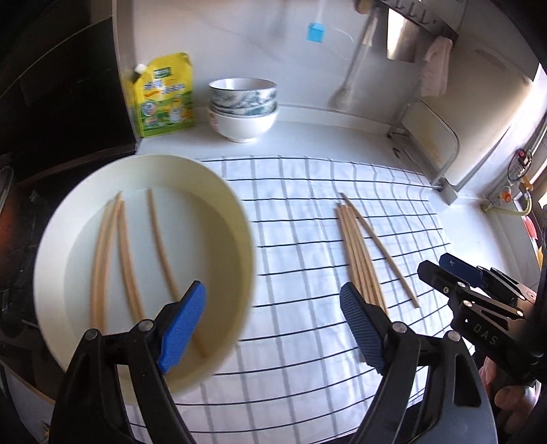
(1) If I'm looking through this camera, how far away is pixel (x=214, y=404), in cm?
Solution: Pixel (x=214, y=404) sits about 16.4 centimeters away.
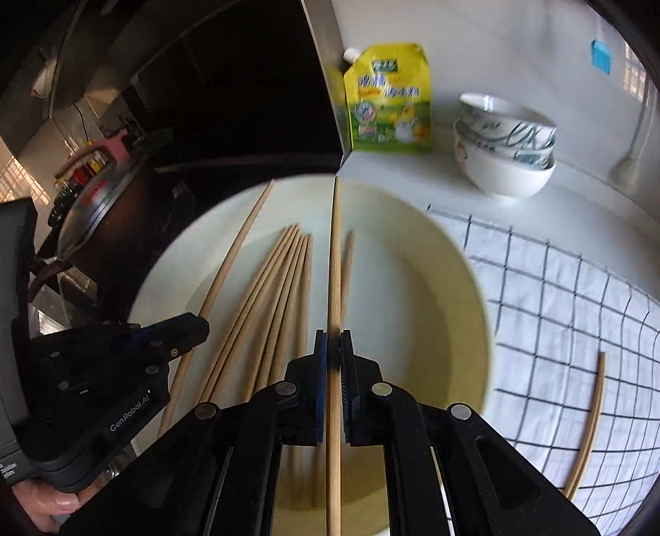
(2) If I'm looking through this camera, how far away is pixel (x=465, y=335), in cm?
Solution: Pixel (x=465, y=335) sits about 14.9 centimeters away.
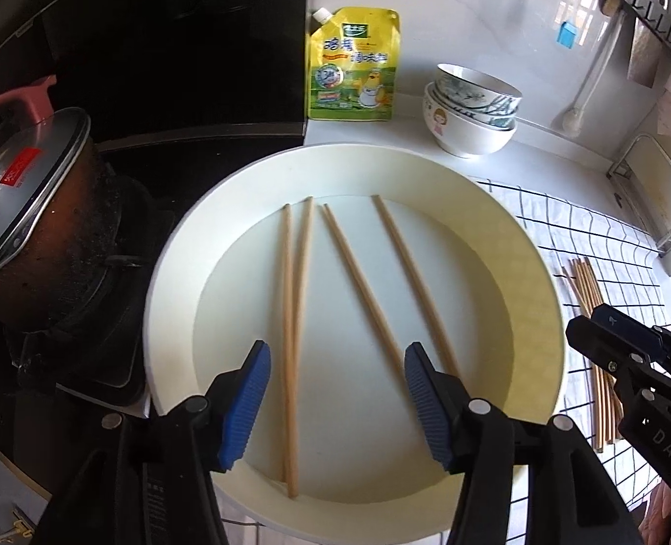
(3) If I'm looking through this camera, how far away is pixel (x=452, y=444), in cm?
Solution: Pixel (x=452, y=444) sits about 6.5 centimeters away.
